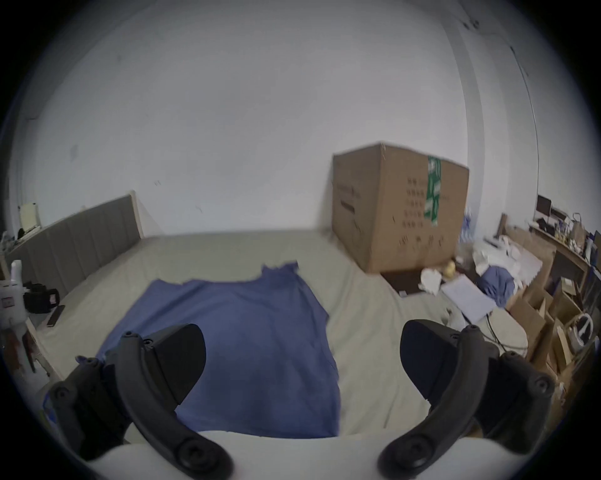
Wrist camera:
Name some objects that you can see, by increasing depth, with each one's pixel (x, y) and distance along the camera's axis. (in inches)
1. dark blue cloth: [270, 370]; 12.2 in
2. large cardboard box: [394, 208]; 23.0 in

